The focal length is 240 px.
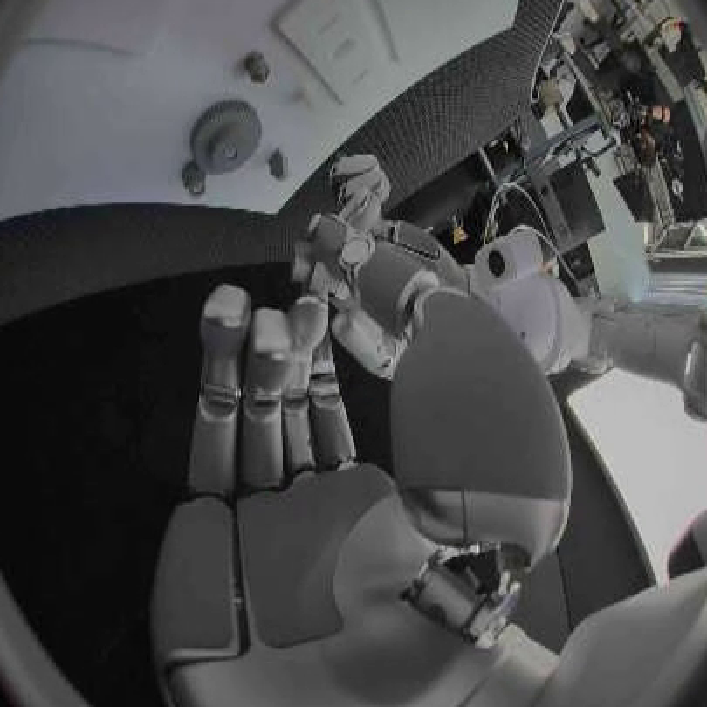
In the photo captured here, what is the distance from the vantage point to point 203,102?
10.7 centimetres

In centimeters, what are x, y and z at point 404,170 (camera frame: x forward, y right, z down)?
(42.0, 10.5, -30.2)

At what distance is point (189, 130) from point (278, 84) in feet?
0.248

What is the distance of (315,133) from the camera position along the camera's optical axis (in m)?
0.208

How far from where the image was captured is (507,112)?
0.333 meters

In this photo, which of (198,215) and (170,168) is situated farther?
(198,215)

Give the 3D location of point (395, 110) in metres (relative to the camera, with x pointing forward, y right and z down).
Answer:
(0.233, 0.054, -0.247)

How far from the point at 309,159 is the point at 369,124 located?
84mm

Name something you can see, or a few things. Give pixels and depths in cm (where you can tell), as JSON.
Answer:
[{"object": "board", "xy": [102, 35]}, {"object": "round gear", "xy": [224, 138], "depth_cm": 13.3}]

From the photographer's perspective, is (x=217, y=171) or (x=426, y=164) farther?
(x=426, y=164)

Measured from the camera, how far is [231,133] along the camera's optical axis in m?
0.134

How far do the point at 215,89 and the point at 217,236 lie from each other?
0.197 meters

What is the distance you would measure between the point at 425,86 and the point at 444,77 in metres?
0.030

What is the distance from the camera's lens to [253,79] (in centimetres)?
10.4

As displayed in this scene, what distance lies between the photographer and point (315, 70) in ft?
0.427

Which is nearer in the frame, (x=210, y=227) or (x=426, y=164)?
(x=210, y=227)

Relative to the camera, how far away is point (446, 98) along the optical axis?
24.2cm

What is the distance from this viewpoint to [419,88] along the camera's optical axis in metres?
0.207
